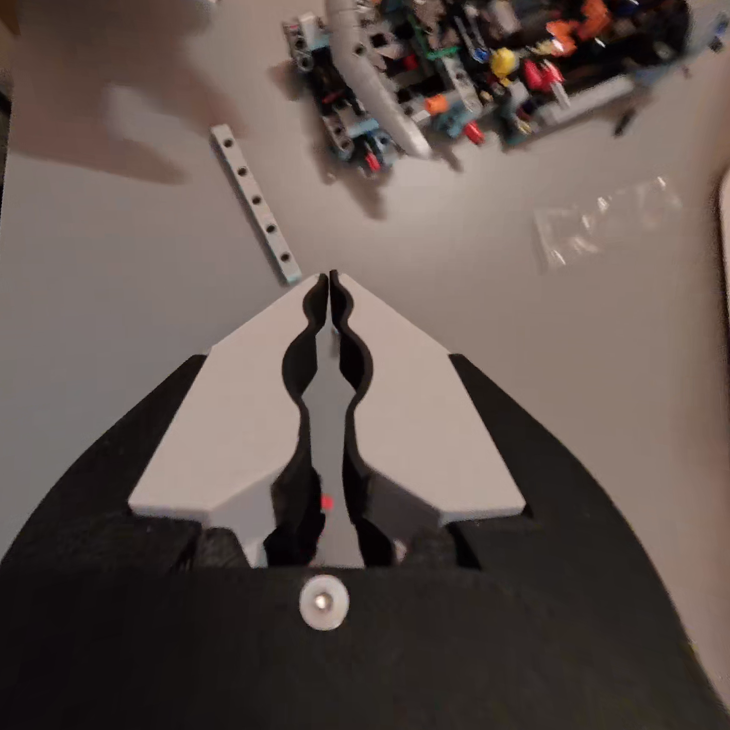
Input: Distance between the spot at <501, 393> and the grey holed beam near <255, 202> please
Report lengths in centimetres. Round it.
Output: 17 cm.
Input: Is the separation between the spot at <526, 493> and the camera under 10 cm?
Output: Yep.
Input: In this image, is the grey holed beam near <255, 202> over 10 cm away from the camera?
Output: Yep.
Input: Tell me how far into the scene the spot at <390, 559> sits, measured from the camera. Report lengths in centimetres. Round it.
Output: 22 cm.
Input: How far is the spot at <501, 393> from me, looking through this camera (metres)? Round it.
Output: 0.09 m.
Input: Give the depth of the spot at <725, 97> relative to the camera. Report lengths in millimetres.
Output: 253 mm.
